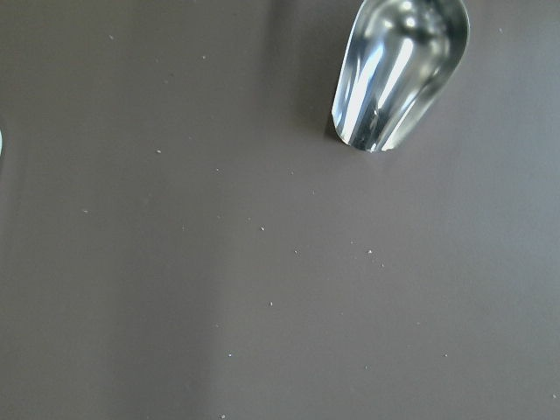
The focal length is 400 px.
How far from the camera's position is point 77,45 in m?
0.369

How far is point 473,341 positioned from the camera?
0.382 metres

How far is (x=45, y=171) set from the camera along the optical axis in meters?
0.366

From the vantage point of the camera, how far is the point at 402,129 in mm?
366

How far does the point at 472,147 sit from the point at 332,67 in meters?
0.152

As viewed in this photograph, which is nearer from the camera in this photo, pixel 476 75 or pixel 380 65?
pixel 380 65

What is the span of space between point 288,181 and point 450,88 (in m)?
0.178

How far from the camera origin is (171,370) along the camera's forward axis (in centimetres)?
36.8

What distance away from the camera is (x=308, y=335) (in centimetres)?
37.5

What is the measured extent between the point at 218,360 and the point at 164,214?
0.142 meters

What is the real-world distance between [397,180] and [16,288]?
1.187 feet

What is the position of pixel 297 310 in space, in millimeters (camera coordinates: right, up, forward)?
(15, -94, 375)

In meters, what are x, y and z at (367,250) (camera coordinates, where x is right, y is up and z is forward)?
(0.080, -0.039, 0.379)

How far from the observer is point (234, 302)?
372 mm

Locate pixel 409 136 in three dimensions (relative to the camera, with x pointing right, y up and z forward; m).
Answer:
(0.121, 0.069, 0.382)

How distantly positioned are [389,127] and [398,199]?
0.068 metres

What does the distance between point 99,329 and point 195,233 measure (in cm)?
12.2

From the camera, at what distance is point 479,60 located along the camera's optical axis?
1.269 feet

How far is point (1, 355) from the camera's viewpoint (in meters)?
0.361
